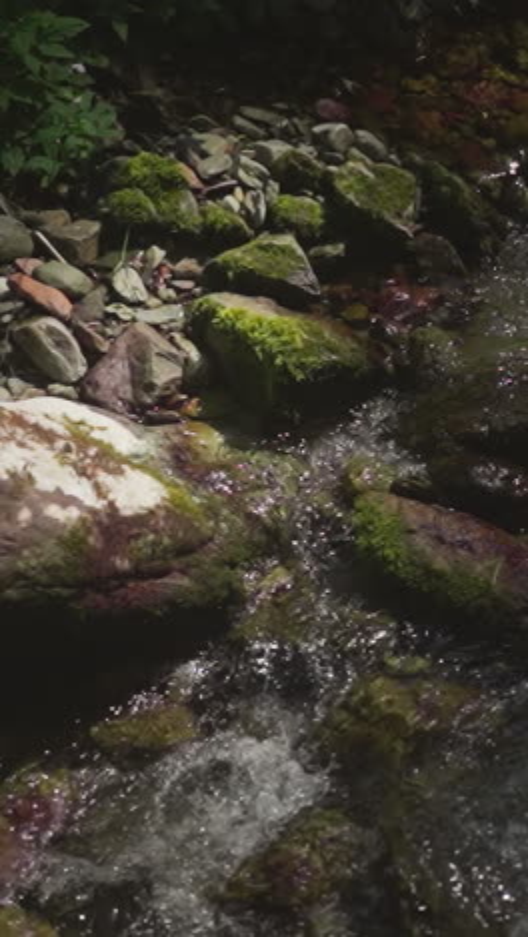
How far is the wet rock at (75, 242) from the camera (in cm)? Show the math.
Opposite edges: (43, 231), (100, 231)
Real size ≈ 28.0 cm
Size in the image = 100 − 43 = 57 px
Focal length ≈ 1000 px
Distance = focal length × real size ÷ size in the image = 1000 × 28.0 ÷ 57 = 491.2 cm
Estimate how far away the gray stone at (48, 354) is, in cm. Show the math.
Opposite edges: (24, 320), (77, 383)
Real size ≈ 36.3 cm
Size in the image = √((77 − 24)² + (383 − 320)²) = 82 px
Distance = focal length × real size ÷ size in the image = 1000 × 36.3 ÷ 82 = 442.7 cm
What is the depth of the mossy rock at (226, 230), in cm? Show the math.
Opposite edges: (200, 232), (253, 232)
Real size ≈ 27.2 cm
Size in the image = 253 − 200 = 53 px
Distance = focal length × real size ÷ size in the image = 1000 × 27.2 ÷ 53 = 513.2 cm
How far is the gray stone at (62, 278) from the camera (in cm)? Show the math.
Opposite edges: (40, 264), (88, 292)
Real size ≈ 26.6 cm
Size in the image = √((88 − 40)² + (292 − 264)²) = 56 px
Distance = focal length × real size ÷ size in the image = 1000 × 26.6 ÷ 56 = 475.0 cm
